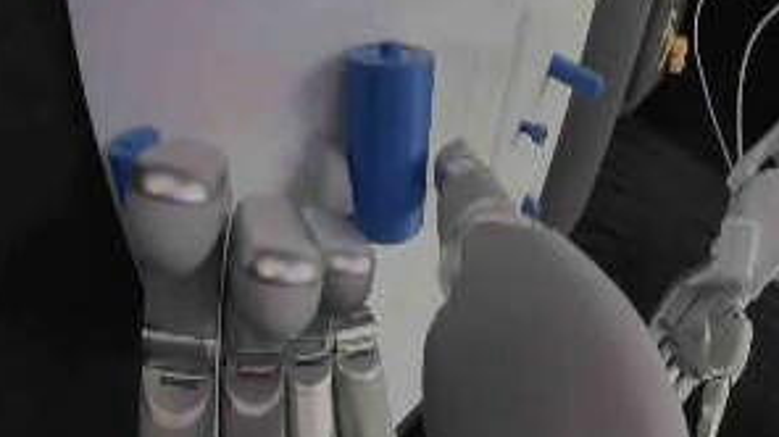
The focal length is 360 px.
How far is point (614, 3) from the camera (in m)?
0.328
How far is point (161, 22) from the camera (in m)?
0.077
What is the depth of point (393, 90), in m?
0.112
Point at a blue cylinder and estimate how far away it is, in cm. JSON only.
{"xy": [385, 82], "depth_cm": 11.0}
